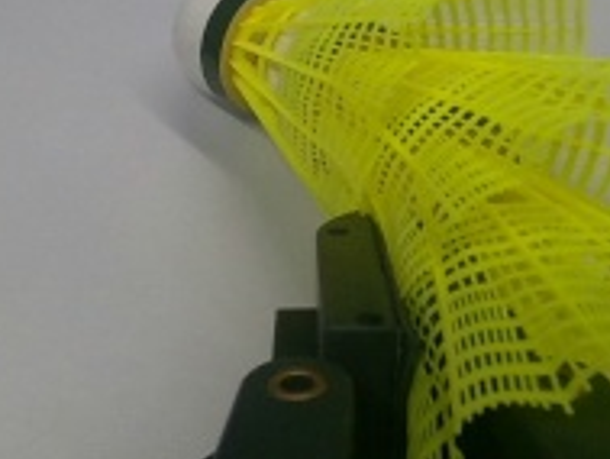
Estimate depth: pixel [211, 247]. 14 centimetres.
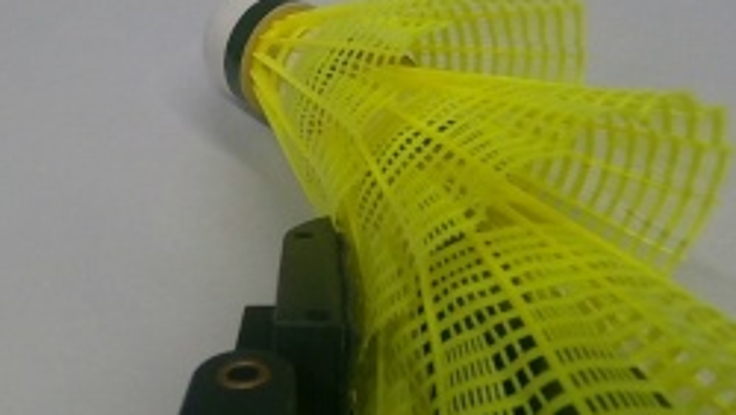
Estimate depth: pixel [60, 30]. 18 centimetres.
